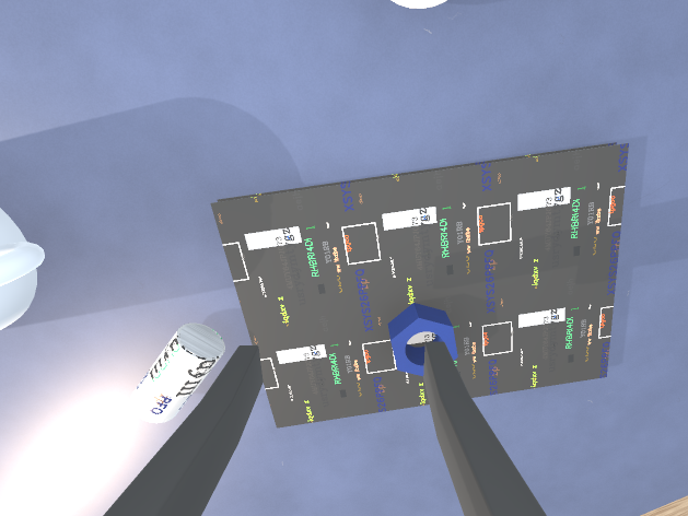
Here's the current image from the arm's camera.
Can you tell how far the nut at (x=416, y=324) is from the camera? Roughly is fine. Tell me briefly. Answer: It's roughly 18 centimetres from the lens.
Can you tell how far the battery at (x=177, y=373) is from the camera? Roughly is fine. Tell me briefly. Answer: It's roughly 19 centimetres from the lens.
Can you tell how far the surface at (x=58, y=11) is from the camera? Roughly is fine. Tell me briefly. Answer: It's roughly 17 centimetres from the lens.
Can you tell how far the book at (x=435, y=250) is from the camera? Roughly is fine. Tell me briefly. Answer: It's roughly 18 centimetres from the lens.
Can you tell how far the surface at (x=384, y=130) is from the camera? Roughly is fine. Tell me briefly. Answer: It's roughly 18 centimetres from the lens.
